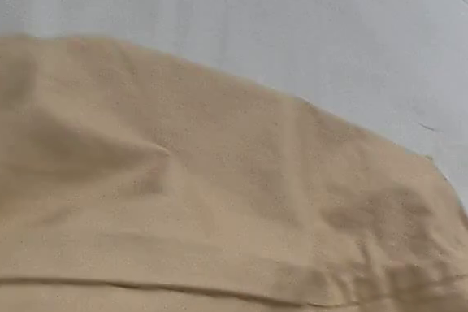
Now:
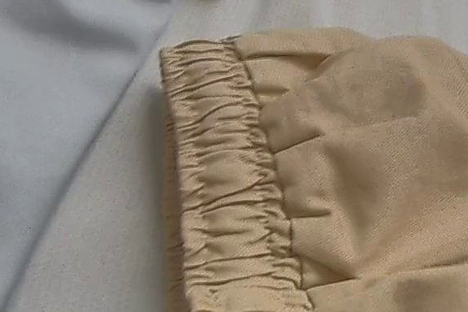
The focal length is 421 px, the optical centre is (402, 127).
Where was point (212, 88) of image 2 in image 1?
out of view
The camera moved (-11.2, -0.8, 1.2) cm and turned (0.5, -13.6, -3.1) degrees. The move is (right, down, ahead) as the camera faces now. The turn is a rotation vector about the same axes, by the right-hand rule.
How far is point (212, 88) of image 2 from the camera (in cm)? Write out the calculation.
Same point in image 1: out of view, so can't triangulate
Depth by eye ≈ 13.3 cm
